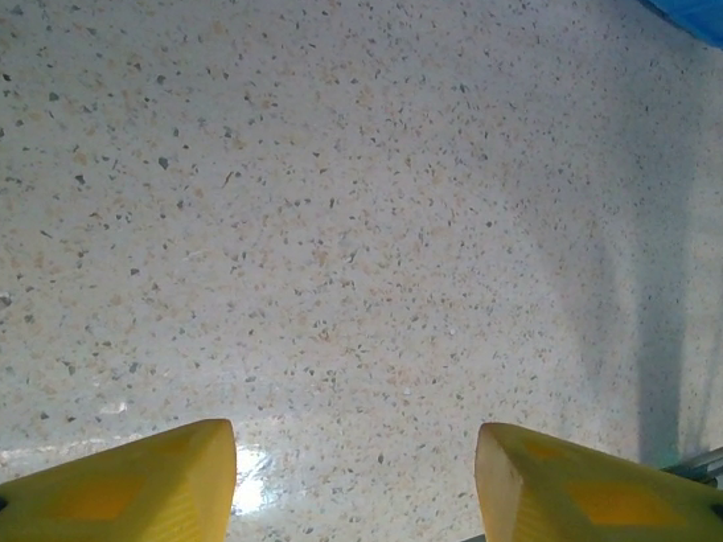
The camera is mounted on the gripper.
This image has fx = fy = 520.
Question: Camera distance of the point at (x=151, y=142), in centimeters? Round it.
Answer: About 18 cm.

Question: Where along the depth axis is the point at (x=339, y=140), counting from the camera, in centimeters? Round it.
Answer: Around 22 cm.

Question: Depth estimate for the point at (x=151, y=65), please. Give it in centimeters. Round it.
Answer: 17 cm or so.

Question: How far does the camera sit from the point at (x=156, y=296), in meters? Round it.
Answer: 0.19 m from the camera.

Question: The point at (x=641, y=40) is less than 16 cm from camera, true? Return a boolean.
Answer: false

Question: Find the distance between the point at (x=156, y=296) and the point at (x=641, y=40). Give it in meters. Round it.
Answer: I get 0.36 m.

